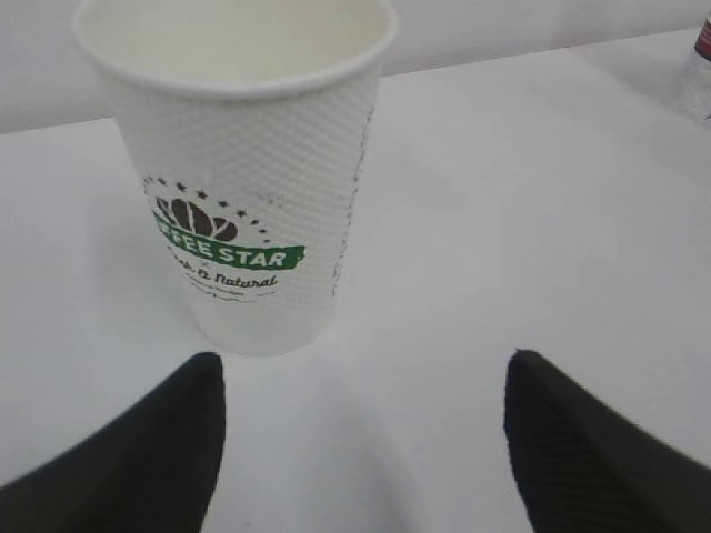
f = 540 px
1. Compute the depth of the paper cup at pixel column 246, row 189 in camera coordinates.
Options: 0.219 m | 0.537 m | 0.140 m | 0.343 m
0.140 m
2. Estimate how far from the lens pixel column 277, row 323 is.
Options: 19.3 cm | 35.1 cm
19.3 cm
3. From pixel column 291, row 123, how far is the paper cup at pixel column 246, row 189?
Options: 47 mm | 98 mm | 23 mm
23 mm
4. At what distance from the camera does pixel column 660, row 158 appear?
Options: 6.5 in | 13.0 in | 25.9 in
13.0 in
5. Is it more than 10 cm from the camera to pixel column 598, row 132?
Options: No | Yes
Yes
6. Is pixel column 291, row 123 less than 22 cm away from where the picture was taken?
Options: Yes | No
Yes
